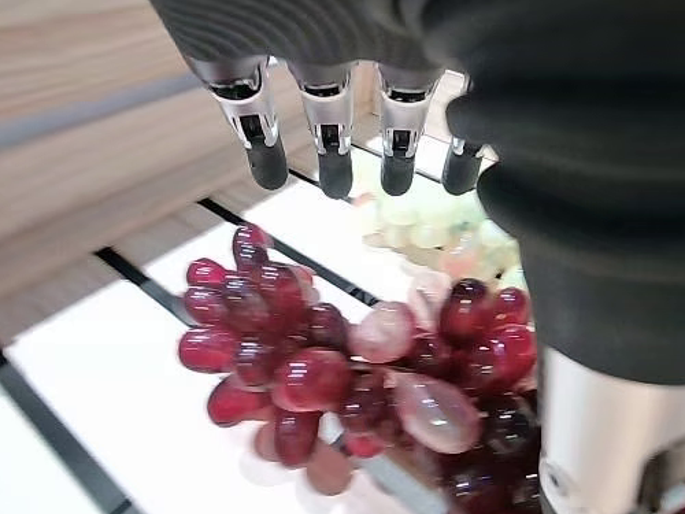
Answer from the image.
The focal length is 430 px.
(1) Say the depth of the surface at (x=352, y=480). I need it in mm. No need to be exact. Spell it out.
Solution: one hundred sixty-three millimetres
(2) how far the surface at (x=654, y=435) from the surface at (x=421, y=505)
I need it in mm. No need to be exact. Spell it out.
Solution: one hundred fourteen millimetres
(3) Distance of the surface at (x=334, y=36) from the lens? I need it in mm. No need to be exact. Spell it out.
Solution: seventy-eight millimetres
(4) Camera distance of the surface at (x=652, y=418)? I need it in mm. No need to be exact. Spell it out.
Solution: sixty-six millimetres
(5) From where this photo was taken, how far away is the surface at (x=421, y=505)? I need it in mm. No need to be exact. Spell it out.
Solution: one hundred fifty-eight millimetres
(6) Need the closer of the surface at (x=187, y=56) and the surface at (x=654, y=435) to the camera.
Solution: the surface at (x=654, y=435)
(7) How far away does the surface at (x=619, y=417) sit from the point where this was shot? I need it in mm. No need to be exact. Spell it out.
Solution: sixty-eight millimetres
